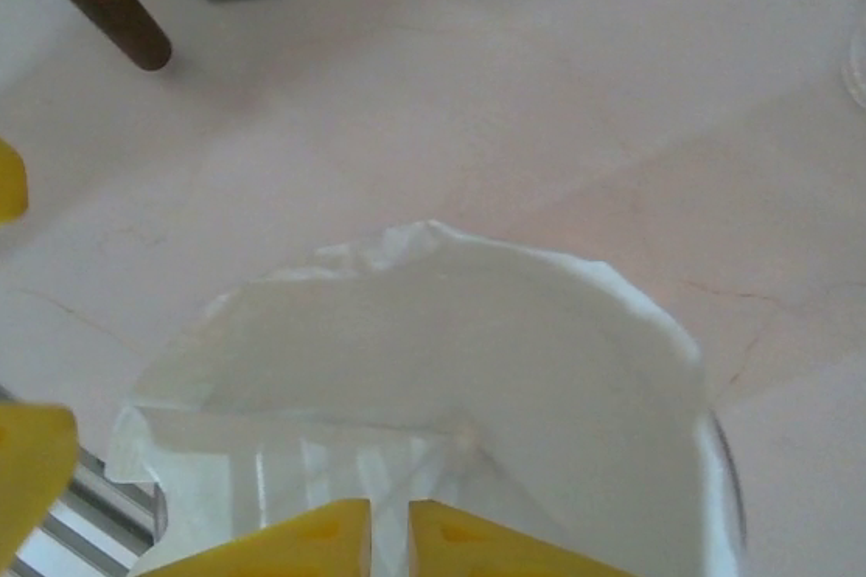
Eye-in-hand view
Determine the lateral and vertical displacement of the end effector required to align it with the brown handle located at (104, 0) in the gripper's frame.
Left: 104 mm, up: 74 mm
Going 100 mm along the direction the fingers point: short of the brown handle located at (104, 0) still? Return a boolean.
True
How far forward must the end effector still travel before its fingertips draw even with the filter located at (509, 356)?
About 159 mm
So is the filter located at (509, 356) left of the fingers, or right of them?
Right
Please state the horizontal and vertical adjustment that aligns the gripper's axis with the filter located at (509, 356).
Right: 53 mm, down: 65 mm
